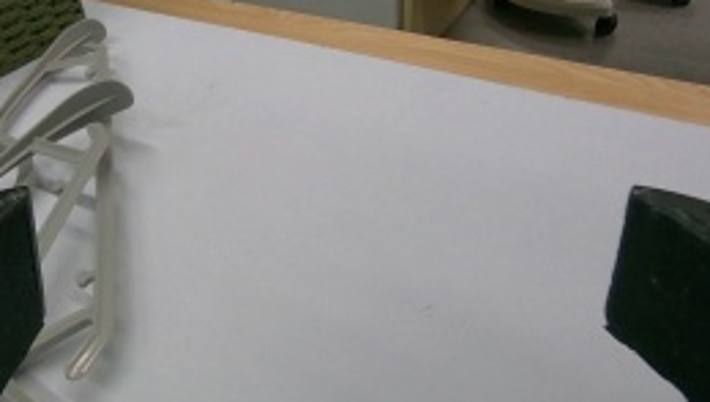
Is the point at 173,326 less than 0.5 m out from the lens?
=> Yep.
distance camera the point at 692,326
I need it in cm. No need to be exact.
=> 9
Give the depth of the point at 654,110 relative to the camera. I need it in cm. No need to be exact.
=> 45
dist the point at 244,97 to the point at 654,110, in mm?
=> 295
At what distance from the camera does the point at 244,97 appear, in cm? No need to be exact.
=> 45
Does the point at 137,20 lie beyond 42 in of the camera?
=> Nope.
